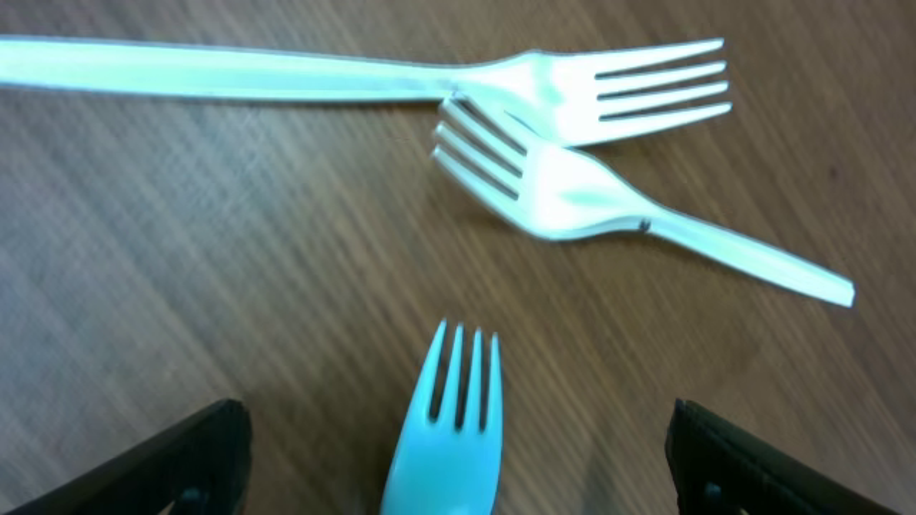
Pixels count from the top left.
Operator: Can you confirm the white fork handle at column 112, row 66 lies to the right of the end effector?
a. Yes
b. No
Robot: b
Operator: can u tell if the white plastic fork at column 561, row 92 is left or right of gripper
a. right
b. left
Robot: a
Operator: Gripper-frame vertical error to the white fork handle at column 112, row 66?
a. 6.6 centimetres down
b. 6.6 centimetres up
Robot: b
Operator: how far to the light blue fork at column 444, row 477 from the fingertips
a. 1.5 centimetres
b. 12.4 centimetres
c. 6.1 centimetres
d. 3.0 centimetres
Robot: a
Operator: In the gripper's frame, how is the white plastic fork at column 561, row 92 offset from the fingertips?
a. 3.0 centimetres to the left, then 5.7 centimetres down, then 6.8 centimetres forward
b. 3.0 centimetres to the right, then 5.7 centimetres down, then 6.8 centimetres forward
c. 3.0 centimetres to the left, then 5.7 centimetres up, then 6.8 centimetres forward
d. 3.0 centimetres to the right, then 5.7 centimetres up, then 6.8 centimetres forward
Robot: d
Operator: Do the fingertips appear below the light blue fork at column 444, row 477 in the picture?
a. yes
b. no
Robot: b
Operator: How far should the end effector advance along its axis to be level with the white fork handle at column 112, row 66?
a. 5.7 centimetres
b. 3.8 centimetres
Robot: b
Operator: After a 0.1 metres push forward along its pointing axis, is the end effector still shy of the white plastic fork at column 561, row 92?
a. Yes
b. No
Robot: b
